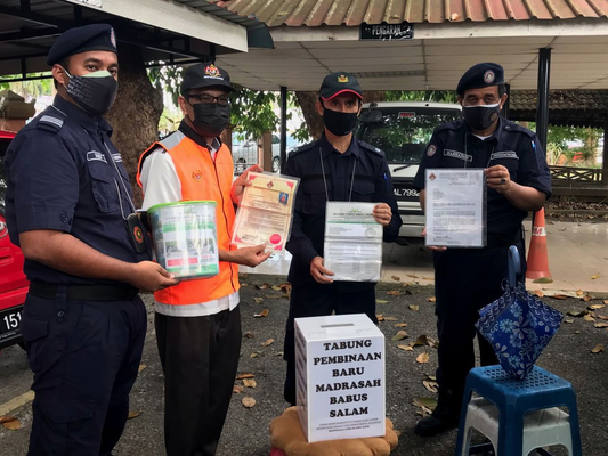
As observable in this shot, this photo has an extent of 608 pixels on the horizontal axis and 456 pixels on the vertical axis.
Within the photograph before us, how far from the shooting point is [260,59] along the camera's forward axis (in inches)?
299

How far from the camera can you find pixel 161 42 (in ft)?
19.4

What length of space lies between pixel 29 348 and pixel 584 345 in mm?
4370

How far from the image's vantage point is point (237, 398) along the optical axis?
3.67 metres

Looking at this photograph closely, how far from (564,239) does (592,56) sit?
344 centimetres

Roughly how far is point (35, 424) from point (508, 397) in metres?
1.89

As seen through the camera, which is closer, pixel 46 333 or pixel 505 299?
pixel 46 333

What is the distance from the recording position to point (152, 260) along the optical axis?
204 centimetres

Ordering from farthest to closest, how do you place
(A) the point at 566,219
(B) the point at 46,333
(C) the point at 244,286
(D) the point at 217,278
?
(A) the point at 566,219 → (C) the point at 244,286 → (D) the point at 217,278 → (B) the point at 46,333

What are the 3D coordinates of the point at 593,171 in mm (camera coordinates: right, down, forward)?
(9186, -1792, 17114)

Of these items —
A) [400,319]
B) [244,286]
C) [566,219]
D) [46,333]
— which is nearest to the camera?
[46,333]

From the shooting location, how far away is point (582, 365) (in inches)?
165

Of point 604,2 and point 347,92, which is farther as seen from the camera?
point 604,2

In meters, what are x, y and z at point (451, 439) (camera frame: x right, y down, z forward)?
(0.85, 1.23, 3.11)

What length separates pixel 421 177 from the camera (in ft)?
10.5

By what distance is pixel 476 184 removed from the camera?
2805mm

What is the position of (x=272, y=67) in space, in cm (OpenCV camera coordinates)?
(-50, -249, 825)

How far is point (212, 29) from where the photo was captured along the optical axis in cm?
512

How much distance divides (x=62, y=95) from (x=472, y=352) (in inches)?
101

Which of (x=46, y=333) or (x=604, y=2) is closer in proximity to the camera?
(x=46, y=333)

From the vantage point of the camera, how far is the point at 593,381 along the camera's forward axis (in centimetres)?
392

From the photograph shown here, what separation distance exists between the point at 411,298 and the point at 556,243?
4.35m

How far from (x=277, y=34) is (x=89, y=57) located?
4.72 meters
